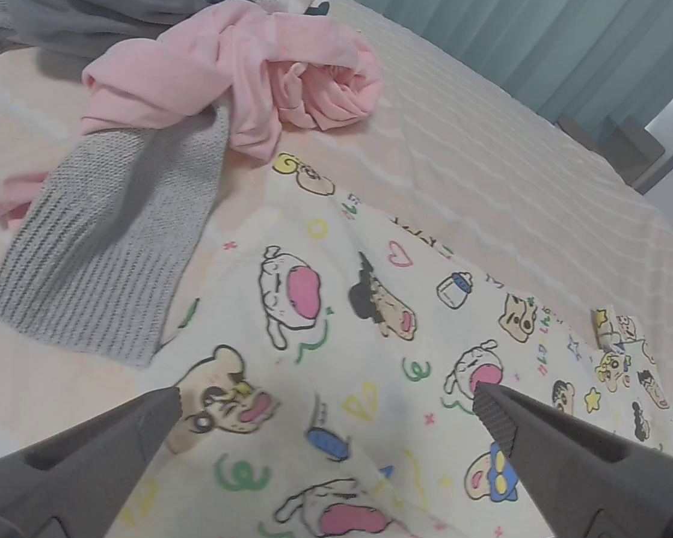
- the surface at (319, 39) distance from the surface at (137, 352) (m): 0.240
- farther from lens, the surface at (137, 352) or the surface at (319, 39): surface at (319, 39)
- the surface at (459, 128) observed depth (m): 0.445
- Euclidean the surface at (384, 239)–the surface at (87, 286) (m): 0.185
- the surface at (459, 128) / the surface at (218, 199) distance (m): 0.412
- the surface at (218, 199) depth (from camera) (m): 0.192
